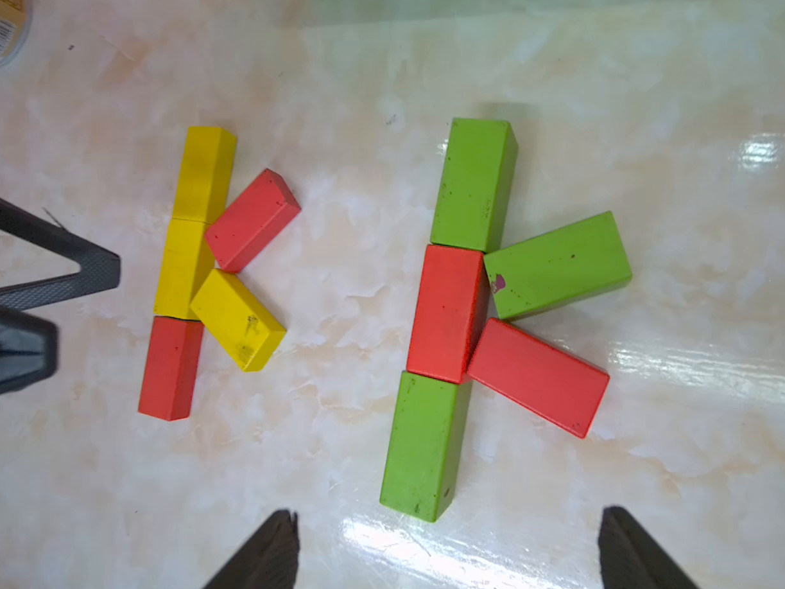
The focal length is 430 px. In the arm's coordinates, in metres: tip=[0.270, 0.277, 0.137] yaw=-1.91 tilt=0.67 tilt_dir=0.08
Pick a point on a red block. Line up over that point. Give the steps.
Red block: at (538, 378)
Going straight down, the gripper lands at: (524, 434)
Error right in the picture ~ 0.011 m
Error up in the picture ~ 0.027 m
Picture right, in the arm's axes = (cos(yaw), sin(yaw)) = (cos(-1.91), sin(-1.91)) = (-0.333, -0.943)
Picture up, in the arm's axes = (-sin(yaw), cos(yaw)) = (0.943, -0.333)
Move = error right * picture right + error up * picture up = 0.011 * (-0.333, -0.943) + 0.027 * (0.943, -0.333) = (0.022, -0.019) m
Target = tip + move = (0.270, 0.277) + (0.022, -0.019) = (0.292, 0.258) m
Length of the move = sqrt(0.022**2 + (-0.019)**2) = 0.029 m
Lined up before moving (within 0.02 m)? 0.029 >= 0.02, so no
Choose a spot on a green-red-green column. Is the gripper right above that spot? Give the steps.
Green-red-green column: at (448, 310)
Going straight down, the gripper lands at: (524, 434)
Error right in the picture ~ -0.030 m
Error up in the picture ~ 0.056 m
Picture right, in the arm's axes = (cos(yaw), sin(yaw)) = (cos(-1.91), sin(-1.91)) = (-0.333, -0.943)
Picture up, in the arm's axes = (-sin(yaw), cos(yaw)) = (0.943, -0.333)
Move = error right * picture right + error up * picture up = -0.030 * (-0.333, -0.943) + 0.056 * (0.943, -0.333) = (0.063, 0.010) m
Target = tip + move = (0.270, 0.277) + (0.063, 0.010) = (0.333, 0.287) m
Length of the move = sqrt(0.063**2 + 0.010**2) = 0.064 m
Lined up (within 0.02 m)? 0.064 >= 0.02, so no
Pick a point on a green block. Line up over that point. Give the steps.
Green block: at (557, 265)
Going straight down, the gripper lands at: (524, 434)
Error right in the picture ~ 0.021 m
Error up in the picture ~ 0.073 m
Picture right, in the arm's axes = (cos(yaw), sin(yaw)) = (cos(-1.91), sin(-1.91)) = (-0.333, -0.943)
Picture up, in the arm's axes = (-sin(yaw), cos(yaw)) = (0.943, -0.333)
Move = error right * picture right + error up * picture up = 0.021 * (-0.333, -0.943) + 0.073 * (0.943, -0.333) = (0.062, -0.044) m
Target = tip + move = (0.270, 0.277) + (0.062, -0.044) = (0.332, 0.233) m
Length of the move = sqrt(0.062**2 + (-0.044)**2) = 0.076 m
Lined up before moving (within 0.02 m)? 0.076 >= 0.02, so no
